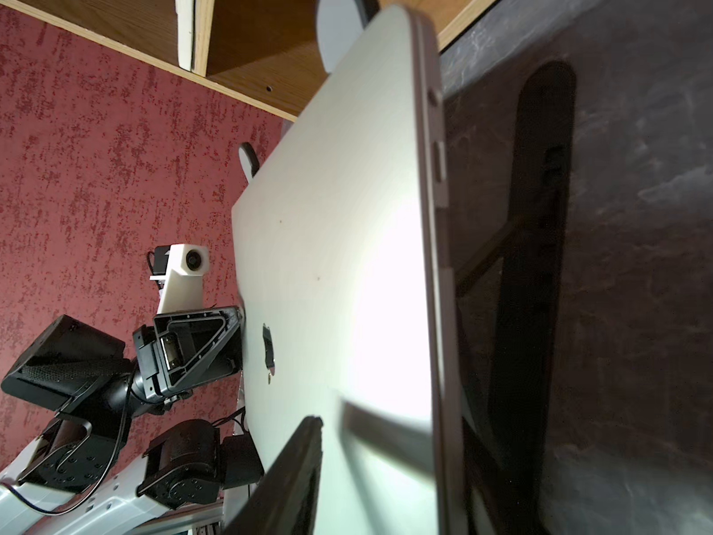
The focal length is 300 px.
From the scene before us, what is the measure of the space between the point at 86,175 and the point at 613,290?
845 millimetres

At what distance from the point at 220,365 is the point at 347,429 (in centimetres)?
26.6

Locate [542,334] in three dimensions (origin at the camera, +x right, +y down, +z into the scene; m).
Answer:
(0.091, 0.030, 0.140)

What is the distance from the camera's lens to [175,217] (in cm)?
70.6

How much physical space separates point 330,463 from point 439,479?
6.2 centimetres

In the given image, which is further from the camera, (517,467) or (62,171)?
(62,171)

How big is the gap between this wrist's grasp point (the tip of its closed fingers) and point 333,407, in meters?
0.018

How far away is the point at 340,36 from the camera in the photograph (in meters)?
0.084

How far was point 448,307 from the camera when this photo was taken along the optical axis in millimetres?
61

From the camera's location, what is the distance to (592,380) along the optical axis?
123 millimetres

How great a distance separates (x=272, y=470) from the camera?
0.074m

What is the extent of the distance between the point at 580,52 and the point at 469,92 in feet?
0.248

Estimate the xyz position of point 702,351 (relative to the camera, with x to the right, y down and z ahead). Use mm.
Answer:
(121, 28, 96)

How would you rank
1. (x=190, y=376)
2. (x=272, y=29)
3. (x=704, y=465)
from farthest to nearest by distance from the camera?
(x=272, y=29)
(x=190, y=376)
(x=704, y=465)

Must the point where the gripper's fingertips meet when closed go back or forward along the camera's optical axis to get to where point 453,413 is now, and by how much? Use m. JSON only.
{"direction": "back", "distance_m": 0.035}

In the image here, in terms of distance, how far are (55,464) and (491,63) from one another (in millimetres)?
531

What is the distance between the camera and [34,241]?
0.601m

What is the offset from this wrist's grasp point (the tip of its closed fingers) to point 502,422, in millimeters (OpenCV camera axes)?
(69, 26, 56)

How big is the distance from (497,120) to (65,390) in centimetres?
44.5

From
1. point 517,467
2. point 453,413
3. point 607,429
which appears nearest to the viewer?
point 453,413

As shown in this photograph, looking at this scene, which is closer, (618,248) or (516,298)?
(618,248)

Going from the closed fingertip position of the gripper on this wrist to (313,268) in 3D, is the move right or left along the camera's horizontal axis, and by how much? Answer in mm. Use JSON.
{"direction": "left", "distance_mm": 23}

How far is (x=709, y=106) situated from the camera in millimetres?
100

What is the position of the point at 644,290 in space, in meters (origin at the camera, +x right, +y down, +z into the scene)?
(0.116, 0.008, 0.112)

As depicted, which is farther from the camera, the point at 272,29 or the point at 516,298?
the point at 272,29

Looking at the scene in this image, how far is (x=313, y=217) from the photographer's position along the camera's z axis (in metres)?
0.105

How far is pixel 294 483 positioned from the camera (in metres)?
0.070
